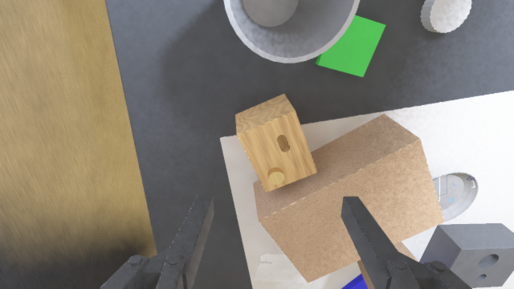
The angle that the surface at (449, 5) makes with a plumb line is 90°.
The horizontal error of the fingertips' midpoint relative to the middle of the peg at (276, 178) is 3.0 centimeters.
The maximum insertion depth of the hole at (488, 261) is 0.7 centimeters.
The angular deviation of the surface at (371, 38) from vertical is 90°.
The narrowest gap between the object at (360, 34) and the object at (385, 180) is 5.0 centimeters.
